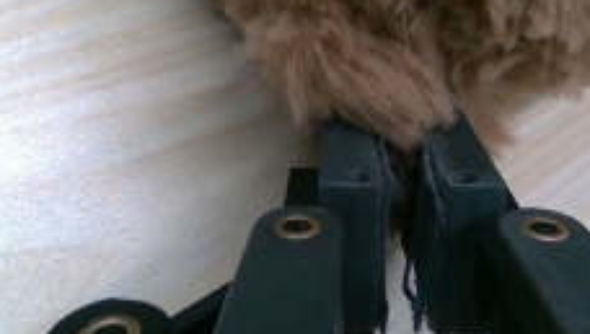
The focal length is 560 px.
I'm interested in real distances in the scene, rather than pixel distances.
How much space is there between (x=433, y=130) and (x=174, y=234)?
49 millimetres

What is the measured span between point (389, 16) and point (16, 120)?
70 millimetres

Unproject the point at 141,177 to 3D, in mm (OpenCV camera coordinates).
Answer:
(-28, 2, 107)

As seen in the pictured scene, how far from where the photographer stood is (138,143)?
0.11 meters

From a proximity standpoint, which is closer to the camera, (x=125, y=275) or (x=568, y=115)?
(x=125, y=275)

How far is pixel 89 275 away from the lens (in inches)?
3.85

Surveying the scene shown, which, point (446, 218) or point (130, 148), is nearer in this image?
point (446, 218)

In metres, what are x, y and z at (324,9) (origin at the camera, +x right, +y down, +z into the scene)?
(0.005, -0.024, 0.085)

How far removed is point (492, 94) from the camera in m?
0.09

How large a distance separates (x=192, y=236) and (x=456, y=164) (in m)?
0.05

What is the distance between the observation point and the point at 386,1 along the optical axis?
83 millimetres

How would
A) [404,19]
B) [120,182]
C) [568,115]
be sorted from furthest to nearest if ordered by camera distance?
[568,115]
[120,182]
[404,19]

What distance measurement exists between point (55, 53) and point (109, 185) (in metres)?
0.03

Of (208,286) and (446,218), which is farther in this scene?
(208,286)

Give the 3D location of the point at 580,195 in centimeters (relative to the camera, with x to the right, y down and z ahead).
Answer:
(6.7, 0.7, 12.8)

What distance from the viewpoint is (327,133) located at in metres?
0.09

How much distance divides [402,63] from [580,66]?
2.9cm

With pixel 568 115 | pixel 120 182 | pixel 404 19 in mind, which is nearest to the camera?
pixel 404 19

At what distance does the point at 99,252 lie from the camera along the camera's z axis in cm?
10.0

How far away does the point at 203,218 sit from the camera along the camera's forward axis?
10.6 centimetres

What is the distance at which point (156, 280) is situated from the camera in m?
0.10

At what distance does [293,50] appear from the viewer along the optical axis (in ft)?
0.29

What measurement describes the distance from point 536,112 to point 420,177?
68mm
